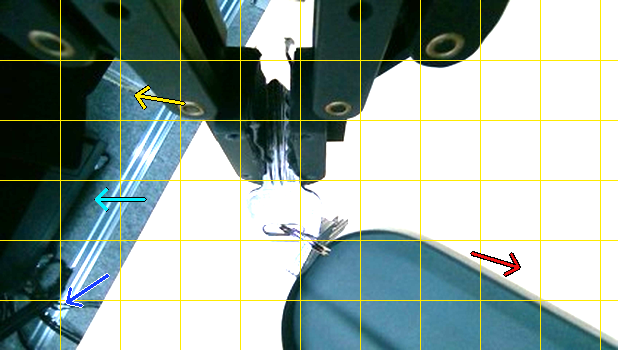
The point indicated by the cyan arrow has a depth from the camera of 44.5 inches.
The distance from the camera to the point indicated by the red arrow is 9.6 inches.
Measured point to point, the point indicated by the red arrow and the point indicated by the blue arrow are 52.0 inches apart.
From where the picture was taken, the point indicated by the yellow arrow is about 47.1 inches away.
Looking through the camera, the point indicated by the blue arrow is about 41.7 inches away.
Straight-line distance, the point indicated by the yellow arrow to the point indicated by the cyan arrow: 16.1 inches.
